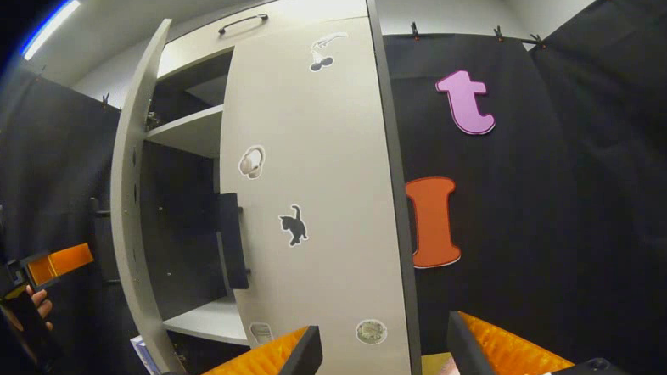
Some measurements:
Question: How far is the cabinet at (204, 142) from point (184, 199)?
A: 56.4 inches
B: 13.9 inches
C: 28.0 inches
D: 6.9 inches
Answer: D

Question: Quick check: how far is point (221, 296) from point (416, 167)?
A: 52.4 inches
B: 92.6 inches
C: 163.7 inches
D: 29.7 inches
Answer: D

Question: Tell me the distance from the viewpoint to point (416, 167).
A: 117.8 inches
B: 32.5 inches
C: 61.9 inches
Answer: B

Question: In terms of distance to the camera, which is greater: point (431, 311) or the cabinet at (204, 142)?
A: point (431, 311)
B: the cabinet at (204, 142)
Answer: A

